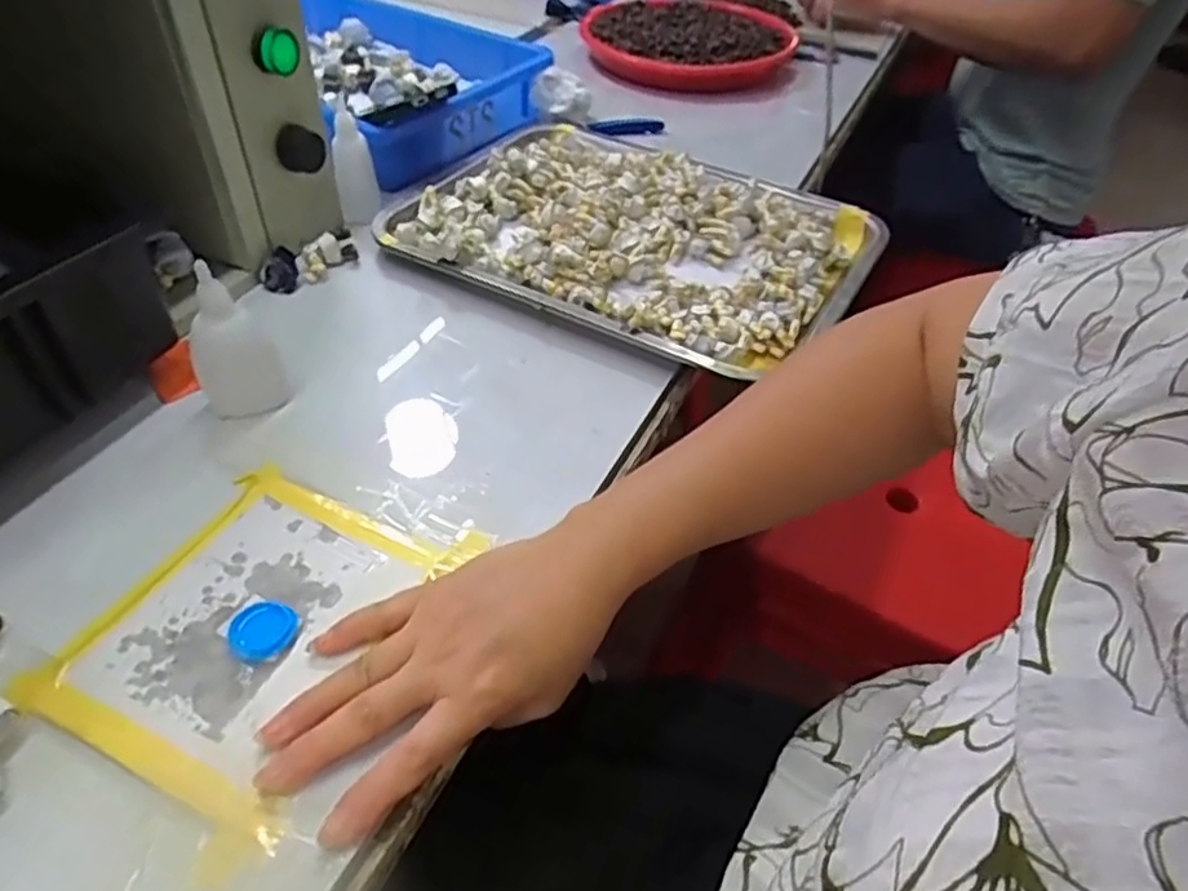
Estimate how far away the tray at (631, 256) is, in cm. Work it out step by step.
Endpoints: (431, 186), (844, 313)
True size ≈ 34.3 cm
Size in the image = sqrt((844 - 431)^2 + (313 - 186)^2) = 432 px
Focal length ≈ 750 px
Depth = focal length * true size / size in the image = 750 * 34.3 / 432 = 59.5 cm
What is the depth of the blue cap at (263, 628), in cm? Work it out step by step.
Endpoints: (227, 631), (299, 631)
True size ≈ 3.3 cm
Size in the image = 299 - 227 = 72 px
Depth = focal length * true size / size in the image = 750 * 3.3 / 72 = 34.4 cm
